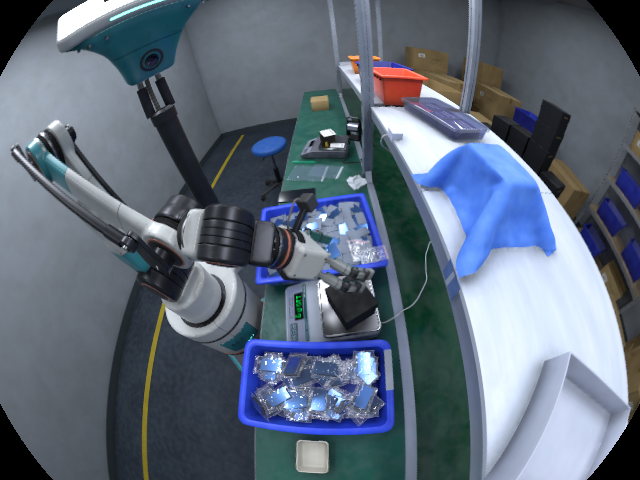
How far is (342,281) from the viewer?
13.62 inches

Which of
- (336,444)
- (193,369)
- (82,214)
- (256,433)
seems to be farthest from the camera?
(193,369)

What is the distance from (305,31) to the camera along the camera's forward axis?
213.3cm

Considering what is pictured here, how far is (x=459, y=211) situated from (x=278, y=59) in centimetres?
360.0

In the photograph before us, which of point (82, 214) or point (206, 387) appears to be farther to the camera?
point (206, 387)

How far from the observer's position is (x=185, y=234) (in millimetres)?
243

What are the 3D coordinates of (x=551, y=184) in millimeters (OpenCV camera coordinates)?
(798, -191, 418)

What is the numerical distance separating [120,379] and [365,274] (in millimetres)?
2312

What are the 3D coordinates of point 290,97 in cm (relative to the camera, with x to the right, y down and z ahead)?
(-49.0, -236.6, 303.7)

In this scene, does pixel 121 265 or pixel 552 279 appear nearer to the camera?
pixel 552 279

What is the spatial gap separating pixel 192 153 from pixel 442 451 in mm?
975

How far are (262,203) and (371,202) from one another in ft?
4.901

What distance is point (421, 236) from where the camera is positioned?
0.754m

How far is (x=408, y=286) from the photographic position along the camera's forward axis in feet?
2.109

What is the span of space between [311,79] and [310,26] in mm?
921

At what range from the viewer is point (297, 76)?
108.05 inches

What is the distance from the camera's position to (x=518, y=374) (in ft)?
0.524

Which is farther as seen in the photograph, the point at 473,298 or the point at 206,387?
the point at 206,387

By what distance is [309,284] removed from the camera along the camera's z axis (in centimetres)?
62.8

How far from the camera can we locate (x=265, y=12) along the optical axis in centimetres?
182.0

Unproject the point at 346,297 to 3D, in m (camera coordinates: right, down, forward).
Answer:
(0.062, 0.135, 0.492)

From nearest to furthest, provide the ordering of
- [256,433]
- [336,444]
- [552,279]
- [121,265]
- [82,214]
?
[82,214] < [552,279] < [336,444] < [256,433] < [121,265]

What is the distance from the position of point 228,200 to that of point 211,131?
1.893 m
